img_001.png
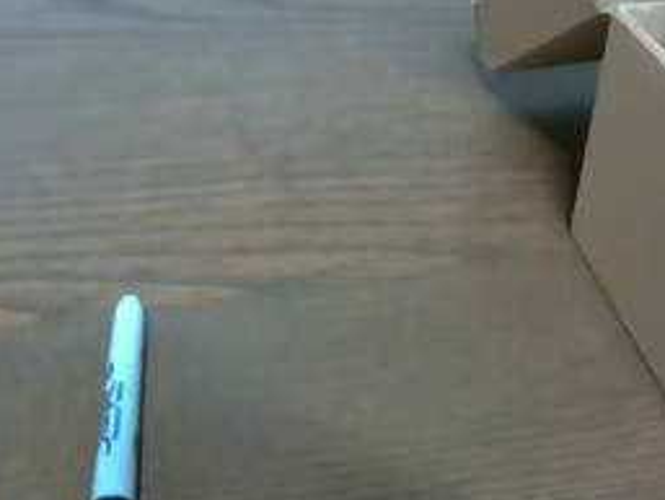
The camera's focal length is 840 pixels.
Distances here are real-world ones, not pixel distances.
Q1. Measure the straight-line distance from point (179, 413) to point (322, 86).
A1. 8.2 in

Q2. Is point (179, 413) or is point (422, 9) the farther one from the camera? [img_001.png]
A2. Point (422, 9)

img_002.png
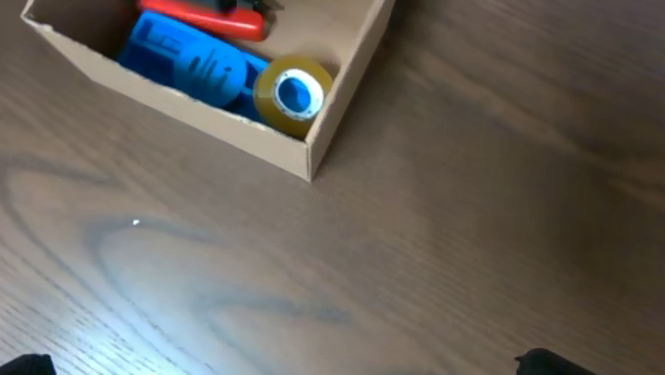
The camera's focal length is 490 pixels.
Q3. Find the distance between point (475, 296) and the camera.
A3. 13.9 in

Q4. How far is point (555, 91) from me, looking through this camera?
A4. 15.1 in

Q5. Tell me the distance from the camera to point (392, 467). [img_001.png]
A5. 10.4 in

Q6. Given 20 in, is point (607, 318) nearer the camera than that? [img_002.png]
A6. Yes

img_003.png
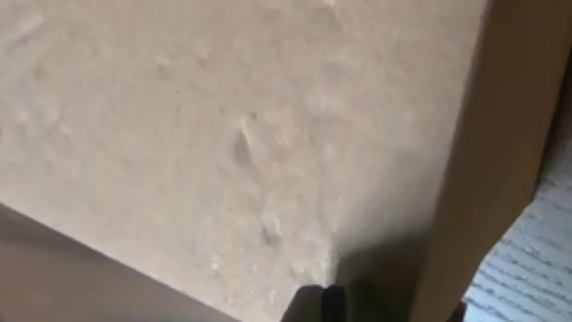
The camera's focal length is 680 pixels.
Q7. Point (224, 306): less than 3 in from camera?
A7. No

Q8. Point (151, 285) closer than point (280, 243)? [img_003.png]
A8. No

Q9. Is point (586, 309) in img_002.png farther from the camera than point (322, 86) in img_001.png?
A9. No

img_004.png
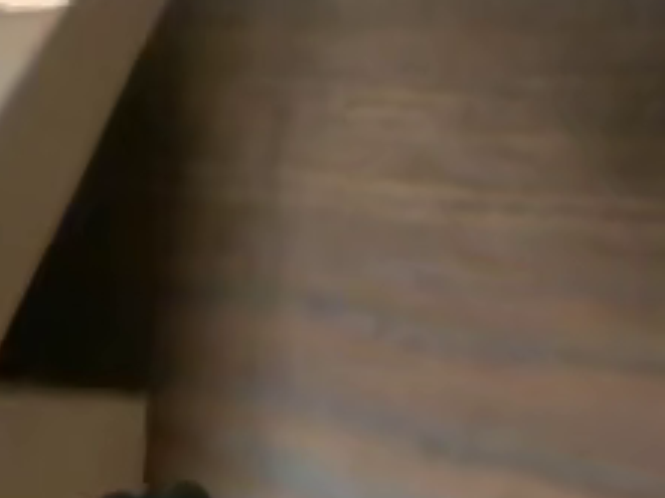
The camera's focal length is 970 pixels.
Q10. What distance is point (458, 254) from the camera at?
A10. 9.8 in

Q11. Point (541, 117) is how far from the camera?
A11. 9.9 in

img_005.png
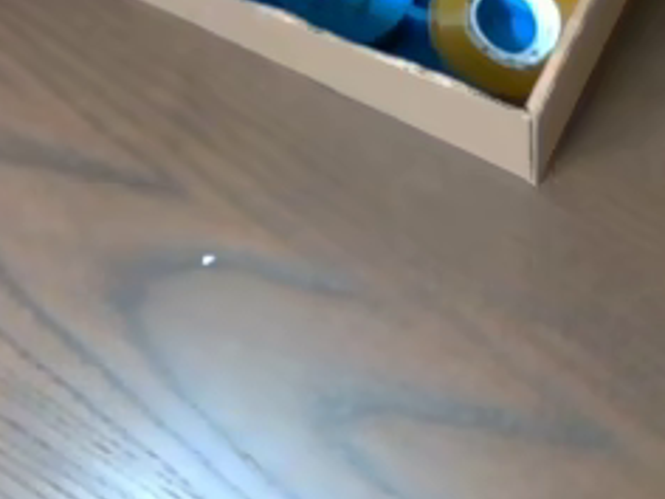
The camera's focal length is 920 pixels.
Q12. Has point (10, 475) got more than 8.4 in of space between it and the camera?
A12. Yes

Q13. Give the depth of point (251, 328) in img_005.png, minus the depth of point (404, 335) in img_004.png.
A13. 4.8 in

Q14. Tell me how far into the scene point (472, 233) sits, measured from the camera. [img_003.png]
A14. 4.7 in

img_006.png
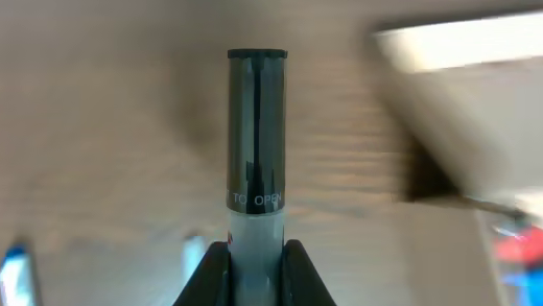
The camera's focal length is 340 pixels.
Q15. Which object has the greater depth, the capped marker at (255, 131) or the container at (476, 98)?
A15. The container

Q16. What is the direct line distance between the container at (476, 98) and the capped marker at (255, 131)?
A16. 12.1 in

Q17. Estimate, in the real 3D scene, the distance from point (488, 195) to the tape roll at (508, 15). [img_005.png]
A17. 2.8 in

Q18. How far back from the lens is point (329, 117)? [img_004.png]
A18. 10.2 in

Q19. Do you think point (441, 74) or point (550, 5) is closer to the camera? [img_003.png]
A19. Point (441, 74)

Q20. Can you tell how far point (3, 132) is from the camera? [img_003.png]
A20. 5.1 in

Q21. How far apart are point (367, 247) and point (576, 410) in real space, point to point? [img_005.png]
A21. 4.1 in

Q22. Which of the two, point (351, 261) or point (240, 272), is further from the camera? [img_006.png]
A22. Point (351, 261)

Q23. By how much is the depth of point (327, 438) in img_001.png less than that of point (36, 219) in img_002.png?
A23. 2.9 in

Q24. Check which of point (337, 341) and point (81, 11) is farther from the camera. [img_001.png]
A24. Point (81, 11)

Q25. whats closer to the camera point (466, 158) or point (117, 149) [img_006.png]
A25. Point (117, 149)

